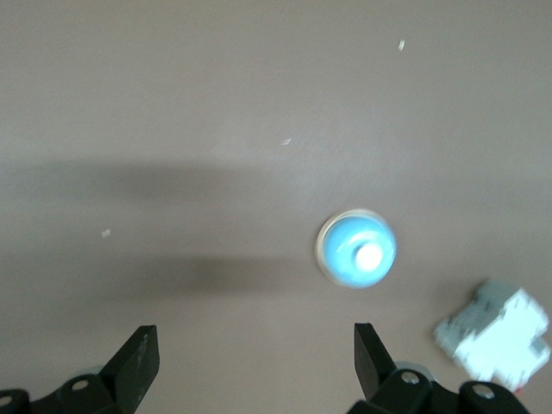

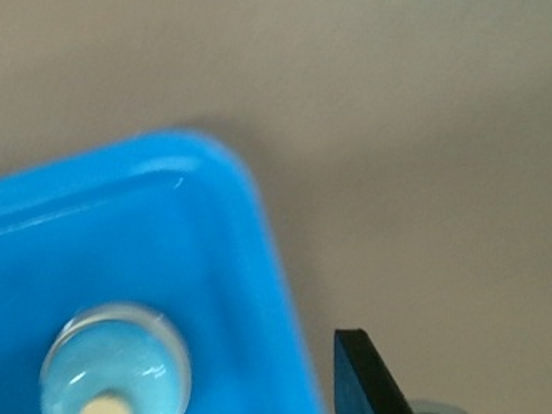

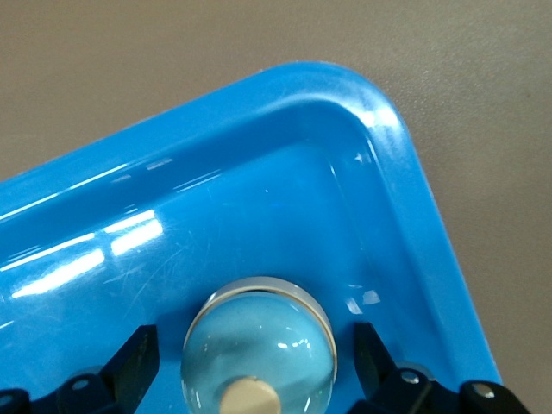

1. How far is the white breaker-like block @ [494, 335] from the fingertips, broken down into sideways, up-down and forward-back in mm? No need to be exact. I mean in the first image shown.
Right by 193 mm / down by 60 mm / forward by 106 mm
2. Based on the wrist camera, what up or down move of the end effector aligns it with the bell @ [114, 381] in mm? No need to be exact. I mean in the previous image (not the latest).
Down by 54 mm
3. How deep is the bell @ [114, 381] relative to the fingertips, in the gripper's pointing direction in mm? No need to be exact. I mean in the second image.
76 mm
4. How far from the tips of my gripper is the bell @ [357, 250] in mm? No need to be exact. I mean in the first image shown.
120 mm
